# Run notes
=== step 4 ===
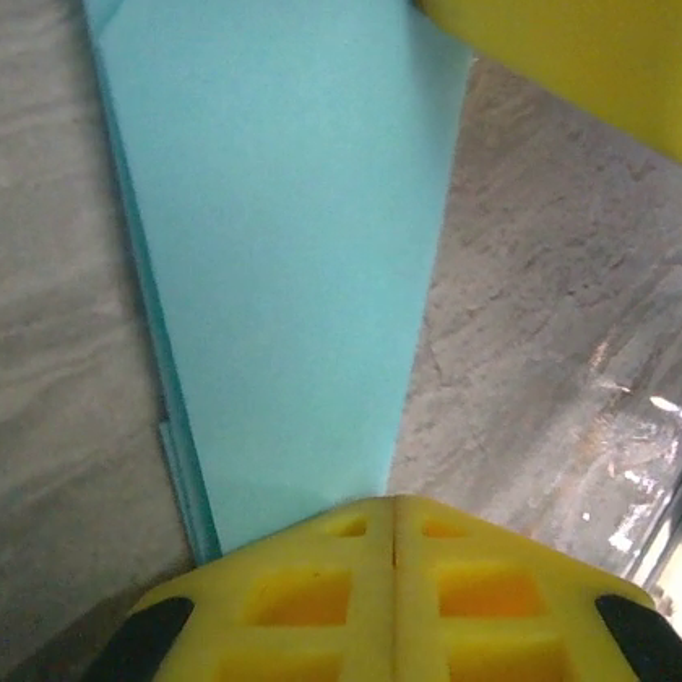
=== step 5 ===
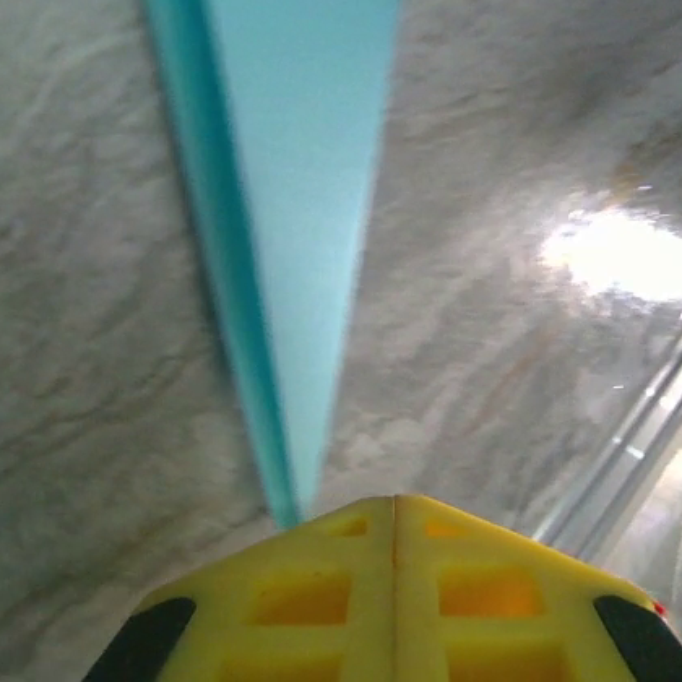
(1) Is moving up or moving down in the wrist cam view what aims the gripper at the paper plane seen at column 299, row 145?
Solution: Up.
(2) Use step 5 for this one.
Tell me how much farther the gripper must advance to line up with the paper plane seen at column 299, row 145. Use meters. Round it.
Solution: 0.01 m.
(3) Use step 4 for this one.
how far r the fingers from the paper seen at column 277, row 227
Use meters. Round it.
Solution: 0.05 m.
